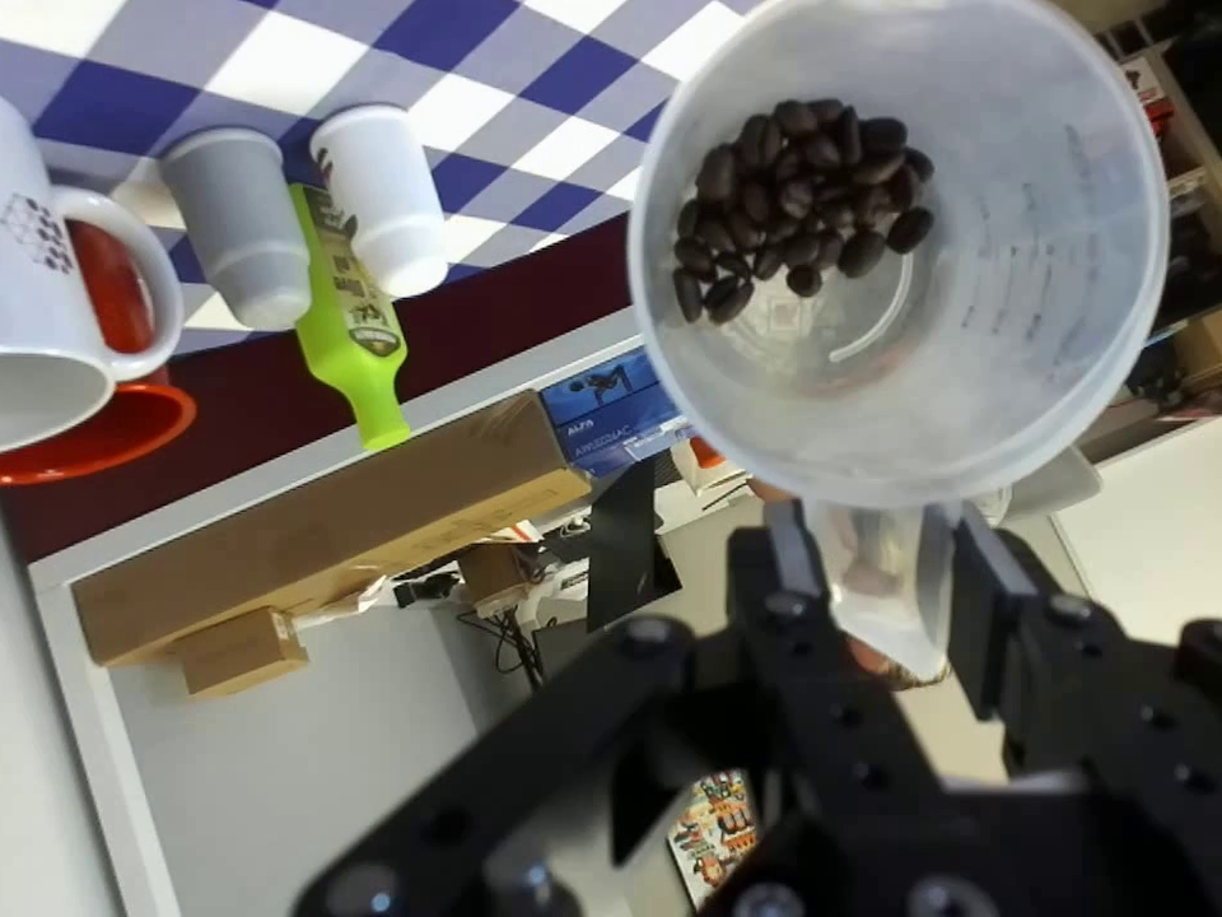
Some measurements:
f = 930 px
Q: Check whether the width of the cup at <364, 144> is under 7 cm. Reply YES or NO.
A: YES
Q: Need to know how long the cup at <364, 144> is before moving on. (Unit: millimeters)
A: It's about 72 mm long.
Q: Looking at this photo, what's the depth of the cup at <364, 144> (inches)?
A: Depth: 14.0 in.
